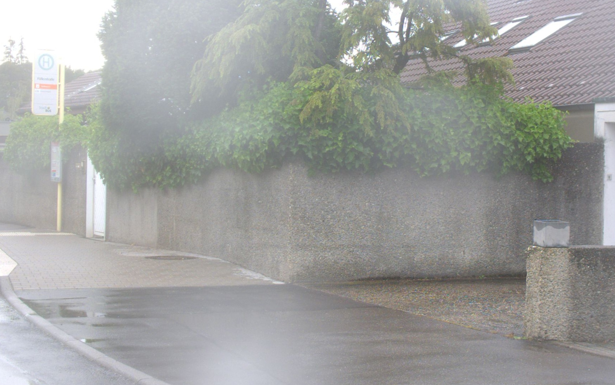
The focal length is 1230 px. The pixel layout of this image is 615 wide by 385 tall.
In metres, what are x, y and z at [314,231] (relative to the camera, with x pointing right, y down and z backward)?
(0.09, 0.48, -15.26)

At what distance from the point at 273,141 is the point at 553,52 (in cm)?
1094

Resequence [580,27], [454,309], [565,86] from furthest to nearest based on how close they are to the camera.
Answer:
[580,27] → [565,86] → [454,309]

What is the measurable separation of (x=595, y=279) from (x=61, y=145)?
1634 cm

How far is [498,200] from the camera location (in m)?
16.0

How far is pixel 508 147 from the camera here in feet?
50.6

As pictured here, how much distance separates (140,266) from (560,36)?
12.3 metres

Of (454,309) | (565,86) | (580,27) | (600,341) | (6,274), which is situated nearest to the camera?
(600,341)

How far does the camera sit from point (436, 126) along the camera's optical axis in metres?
15.3

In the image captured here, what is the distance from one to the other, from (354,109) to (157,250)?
5380 millimetres

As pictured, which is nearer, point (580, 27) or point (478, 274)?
point (478, 274)

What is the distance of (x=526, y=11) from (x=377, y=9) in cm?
1613

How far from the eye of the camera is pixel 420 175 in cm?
1565

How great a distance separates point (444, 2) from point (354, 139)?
6.44ft

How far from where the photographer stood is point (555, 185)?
16.3 meters

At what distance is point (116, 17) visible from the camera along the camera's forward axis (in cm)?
1887

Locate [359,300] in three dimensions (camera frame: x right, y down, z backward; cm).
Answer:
(59, 121, -1388)

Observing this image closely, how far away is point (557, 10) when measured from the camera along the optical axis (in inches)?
1115

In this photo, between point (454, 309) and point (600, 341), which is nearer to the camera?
point (600, 341)

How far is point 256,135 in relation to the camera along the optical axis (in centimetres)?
1538

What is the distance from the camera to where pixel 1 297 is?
13968mm

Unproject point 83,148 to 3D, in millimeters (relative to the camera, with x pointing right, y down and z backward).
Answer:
(-4461, -859, -24401)

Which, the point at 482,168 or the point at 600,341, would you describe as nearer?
the point at 600,341
